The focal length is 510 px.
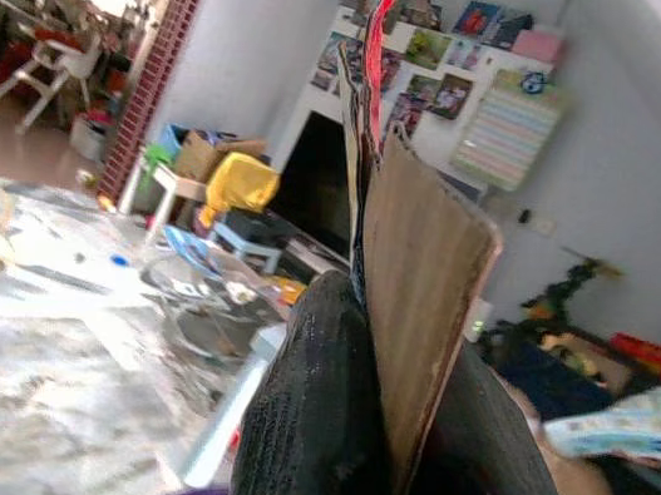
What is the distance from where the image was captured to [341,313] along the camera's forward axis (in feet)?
0.24

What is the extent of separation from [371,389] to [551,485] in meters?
0.03

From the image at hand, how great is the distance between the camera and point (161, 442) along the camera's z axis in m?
1.33

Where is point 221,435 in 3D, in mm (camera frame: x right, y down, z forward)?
(-263, 452, 1204)

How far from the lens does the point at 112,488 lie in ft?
3.70

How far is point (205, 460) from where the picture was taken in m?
1.22

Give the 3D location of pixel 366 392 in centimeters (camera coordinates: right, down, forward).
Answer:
(0.4, 1.8, 6.3)

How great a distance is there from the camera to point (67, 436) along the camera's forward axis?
1.20 meters

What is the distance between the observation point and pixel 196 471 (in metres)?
1.22

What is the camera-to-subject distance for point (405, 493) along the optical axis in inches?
2.37

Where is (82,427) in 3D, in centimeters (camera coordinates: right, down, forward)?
(-62.3, 45.3, 124.3)

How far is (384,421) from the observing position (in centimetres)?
6.4

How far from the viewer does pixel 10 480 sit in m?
1.03
